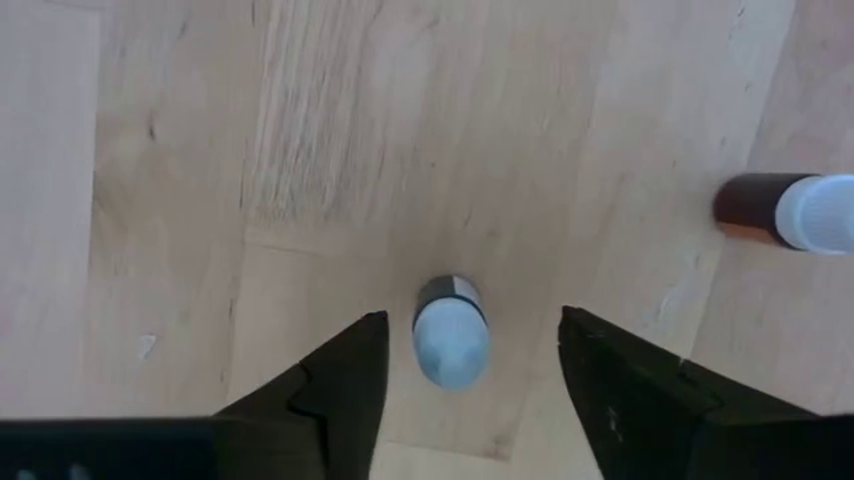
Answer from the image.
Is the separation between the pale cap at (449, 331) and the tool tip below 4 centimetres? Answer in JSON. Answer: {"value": true}
